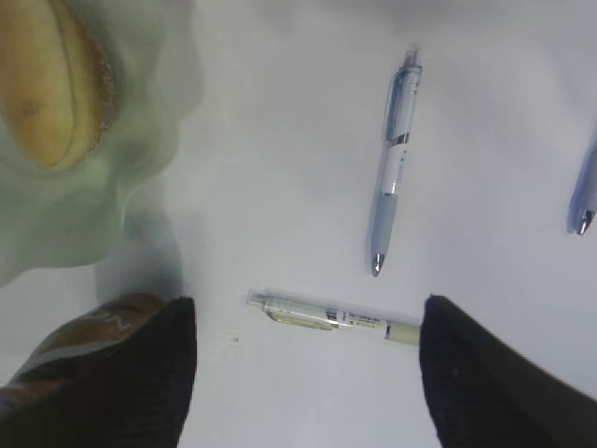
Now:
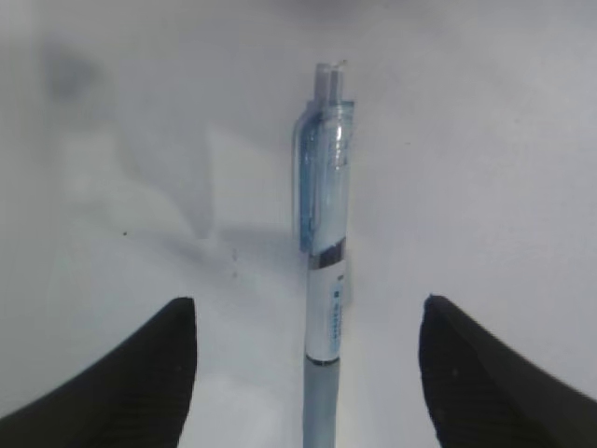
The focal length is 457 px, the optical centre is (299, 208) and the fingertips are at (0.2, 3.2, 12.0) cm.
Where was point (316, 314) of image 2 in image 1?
[390, 168]
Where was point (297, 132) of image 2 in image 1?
[392, 79]
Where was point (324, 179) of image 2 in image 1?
[404, 99]
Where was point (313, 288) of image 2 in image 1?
[390, 155]
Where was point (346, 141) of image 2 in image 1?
[417, 83]
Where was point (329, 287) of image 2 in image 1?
[399, 155]
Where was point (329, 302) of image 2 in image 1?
[397, 163]
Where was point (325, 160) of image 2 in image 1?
[406, 90]
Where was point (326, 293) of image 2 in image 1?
[397, 158]
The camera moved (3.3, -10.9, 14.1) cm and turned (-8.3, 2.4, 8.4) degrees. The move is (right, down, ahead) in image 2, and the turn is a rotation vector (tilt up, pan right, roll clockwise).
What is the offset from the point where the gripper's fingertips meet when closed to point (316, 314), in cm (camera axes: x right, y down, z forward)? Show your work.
In image 1: (390, 168)
Lens distortion: small
Corrected for the turn = (390, 168) rotated by (8.3, -2.4, -8.4) degrees = (361, 89)
Shift in y = 89 - 314 = -225 px
Pixels from centre = 89 - 208 = -119 px
Depth = (focal length * move down - pixels from centre * move ahead) / shift = (457 * (-10.9) - (-119) * 14.1) / (-225) = (-4981.3 - (-1677.9)) / (-225) = -3303.4 / (-225) = 14.7 cm
Right of the camera = (x - centre x) * depth / focal length = (316 - 299) * 14.7 / 457 = 0.5 cm
Down from the camera = (y - centre y) * depth / focal length = (314 - 208) * 14.7 / 457 = 3.4 cm
Offset = (right, down, depth) - fingertips = (0.5, 3.4, 14.7) - (0.2, 3.2, 12.0) = (0.3, 0.2, 2.7) cm
If I closed now, would that point be between the fingertips? no
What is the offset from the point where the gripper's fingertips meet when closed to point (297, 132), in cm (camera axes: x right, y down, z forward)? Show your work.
In image 1: (392, 79)
Lens distortion: small
Corrected for the turn = (392, 79) rotated by (8.3, -2.4, -8.4) degrees = (351, -6)
Shift in y = -6 - 132 = -138 px
Pixels from centre = -6 - 208 = -214 px
Depth = (focal length * move down - pixels from centre * move ahead) / shift = (457 * (-10.9) - (-214) * 14.1) / (-138) = (-4981.3 - (-3017.4)) / (-138) = -1963.9 / (-138) = 14.2 cm
Right of the camera = (x - centre x) * depth / focal length = (297 - 299) * 14.2 / 457 = -0.1 cm
Down from the camera = (y - centre y) * depth / focal length = (132 - 208) * 14.2 / 457 = -2.4 cm
Offset = (right, down, depth) - fingertips = (-0.1, -2.4, 14.2) - (0.2, 3.2, 12.0) = (-0.3, -5.6, 2.2) cm
If I closed now, would that point be between the fingertips? no
